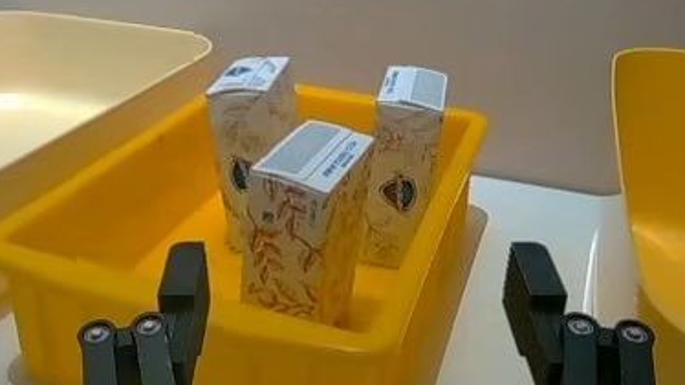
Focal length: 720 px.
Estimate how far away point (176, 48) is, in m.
0.571
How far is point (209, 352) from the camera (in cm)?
26.3
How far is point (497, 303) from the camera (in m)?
0.386
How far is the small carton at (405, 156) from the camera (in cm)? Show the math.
Real span ≈ 10.8 cm
Opposite edges: (393, 264), (415, 69)
Span in pixels = √((415 - 393)² + (264 - 69)²) = 196 px
Distance = focal length × real span / span in pixels = 720 × 10.8 / 196 = 39.7 cm
